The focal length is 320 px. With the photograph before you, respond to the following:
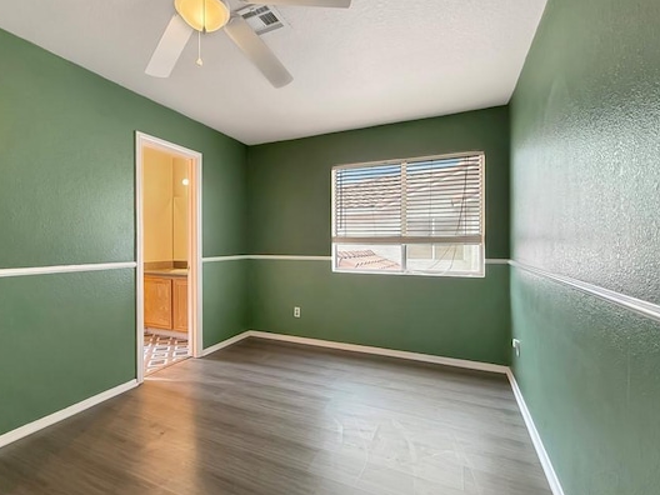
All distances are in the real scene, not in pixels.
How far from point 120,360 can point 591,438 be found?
2.98 m

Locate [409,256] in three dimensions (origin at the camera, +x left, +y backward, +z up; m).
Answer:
(-0.83, -3.55, -0.10)

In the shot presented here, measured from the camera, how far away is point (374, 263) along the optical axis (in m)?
3.72

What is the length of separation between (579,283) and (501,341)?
2131mm

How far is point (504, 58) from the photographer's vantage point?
2309 millimetres

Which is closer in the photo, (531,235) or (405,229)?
(531,235)

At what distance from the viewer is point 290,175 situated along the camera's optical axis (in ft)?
13.1

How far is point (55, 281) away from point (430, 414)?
2784 mm

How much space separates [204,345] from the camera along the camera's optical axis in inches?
135

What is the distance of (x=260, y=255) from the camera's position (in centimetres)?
415

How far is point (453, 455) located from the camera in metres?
1.89

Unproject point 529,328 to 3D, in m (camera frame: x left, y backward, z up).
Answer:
(-1.29, -2.23, -0.53)

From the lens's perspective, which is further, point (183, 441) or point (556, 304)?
point (183, 441)

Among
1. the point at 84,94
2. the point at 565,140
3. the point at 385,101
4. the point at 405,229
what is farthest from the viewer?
the point at 405,229

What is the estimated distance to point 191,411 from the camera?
2239 millimetres

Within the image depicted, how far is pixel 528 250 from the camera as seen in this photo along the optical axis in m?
2.27

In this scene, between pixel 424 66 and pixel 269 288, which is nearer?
pixel 424 66

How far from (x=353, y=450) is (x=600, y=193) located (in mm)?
1745

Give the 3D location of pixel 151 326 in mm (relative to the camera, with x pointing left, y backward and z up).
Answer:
(2422, -4131, -1073)

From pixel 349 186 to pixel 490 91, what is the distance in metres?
1.58

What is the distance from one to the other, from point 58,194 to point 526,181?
3.22 m

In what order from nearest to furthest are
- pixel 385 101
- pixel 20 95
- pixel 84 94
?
pixel 20 95
pixel 84 94
pixel 385 101

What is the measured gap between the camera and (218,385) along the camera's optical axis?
8.80 feet
